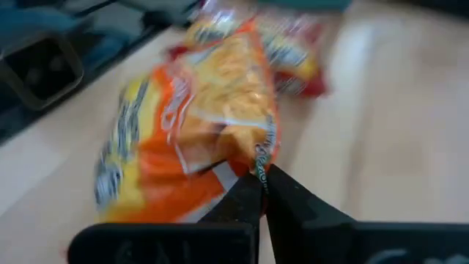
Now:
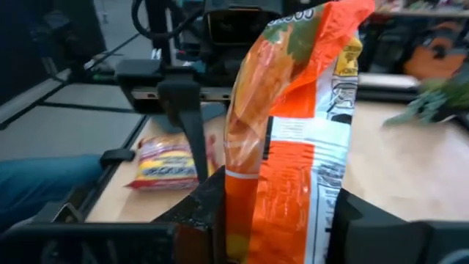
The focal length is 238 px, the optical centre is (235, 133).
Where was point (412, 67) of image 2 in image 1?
out of view
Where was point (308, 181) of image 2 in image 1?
moved
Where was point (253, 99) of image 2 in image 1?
moved
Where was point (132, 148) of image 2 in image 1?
[189, 17]
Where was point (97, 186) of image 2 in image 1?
[127, 45]
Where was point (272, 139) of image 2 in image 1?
moved
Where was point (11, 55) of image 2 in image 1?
out of view
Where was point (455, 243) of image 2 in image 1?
on the gripper
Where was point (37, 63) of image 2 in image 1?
out of view
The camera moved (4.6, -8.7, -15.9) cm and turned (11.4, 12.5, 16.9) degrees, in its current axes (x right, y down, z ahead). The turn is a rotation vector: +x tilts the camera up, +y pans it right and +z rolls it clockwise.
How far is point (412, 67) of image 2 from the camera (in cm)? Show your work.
Match in image 1: out of view, so can't triangulate
Depth by eye ~ 252.8 cm
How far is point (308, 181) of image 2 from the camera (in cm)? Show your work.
Match in image 1: it moved, so can't triangulate
Depth by eye ~ 6.5 cm
